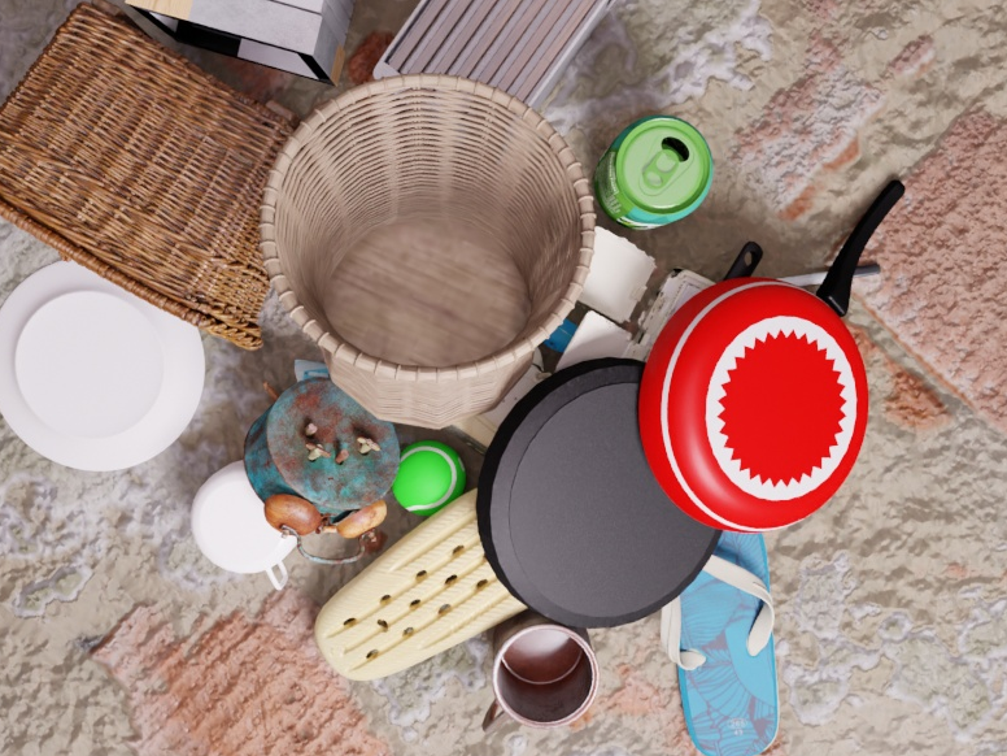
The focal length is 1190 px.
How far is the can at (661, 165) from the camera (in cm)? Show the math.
Edge pixels: (594, 171), (713, 171)
Physical size parallel to the image plane ≈ 9.8 cm
Size in pixels = 713 − 594 = 119 px
Depth = focal length × physical size ÷ size in pixels = 1190 × 9.8 ÷ 119 = 98.0 cm
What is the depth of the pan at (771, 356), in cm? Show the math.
Edge pixels: (899, 182), (687, 515)
Physical size parallel to the image plane ≈ 32.6 cm
Size in pixels = √((899 − 687)² + (515 − 182)²) = 395 px
Depth = focal length × physical size ÷ size in pixels = 1190 × 32.6 ÷ 395 = 98.2 cm
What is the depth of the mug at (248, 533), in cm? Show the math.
Edge pixels: (205, 481), (281, 589)
Physical size parallel to the image plane ≈ 11.4 cm
Size in pixels = √((281 − 205)² + (589 − 481)²) = 132 px
Depth = focal length × physical size ÷ size in pixels = 1190 × 11.4 ÷ 132 = 102.8 cm
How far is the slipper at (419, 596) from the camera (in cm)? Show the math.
Edge pixels: (317, 648), (485, 556)
Physical size parallel to the image plane ≈ 16.7 cm
Size in pixels = √((485 − 317)² + (648 − 556)²) = 192 px
Depth = focal length × physical size ÷ size in pixels = 1190 × 16.7 ÷ 192 = 103.5 cm
